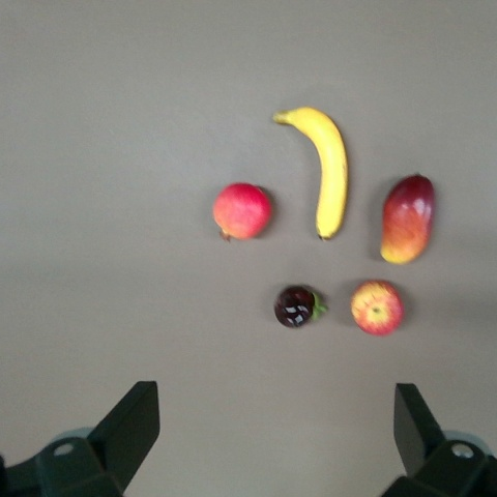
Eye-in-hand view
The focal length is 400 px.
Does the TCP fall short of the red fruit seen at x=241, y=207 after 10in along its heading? yes
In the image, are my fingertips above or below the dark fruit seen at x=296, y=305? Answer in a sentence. In the image, the fingertips are below the dark fruit seen at x=296, y=305.
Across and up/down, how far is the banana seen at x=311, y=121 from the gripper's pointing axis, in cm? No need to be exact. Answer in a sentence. The alignment correction needed for the banana seen at x=311, y=121 in the tool frame is 2cm to the right and 21cm up.
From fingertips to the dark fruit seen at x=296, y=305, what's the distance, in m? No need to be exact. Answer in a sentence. The dark fruit seen at x=296, y=305 lies roughly 0.40m from the fingertips.
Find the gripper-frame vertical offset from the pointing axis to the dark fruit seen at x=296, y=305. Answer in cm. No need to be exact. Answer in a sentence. The up/down move of the end effector in its own frame that lines it up with the dark fruit seen at x=296, y=305 is 5cm down.
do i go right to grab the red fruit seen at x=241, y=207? no
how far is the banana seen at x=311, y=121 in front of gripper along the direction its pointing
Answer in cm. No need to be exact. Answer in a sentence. In the pointing direction, the distance still to close between the jaws and the banana seen at x=311, y=121 is 40cm.
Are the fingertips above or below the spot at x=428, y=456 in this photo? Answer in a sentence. In the photo, the fingertips are above the spot at x=428, y=456.
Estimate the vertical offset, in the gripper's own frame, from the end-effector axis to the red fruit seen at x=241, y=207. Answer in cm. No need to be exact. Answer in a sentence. The up/down move of the end effector in its own frame that lines it up with the red fruit seen at x=241, y=207 is 9cm up.
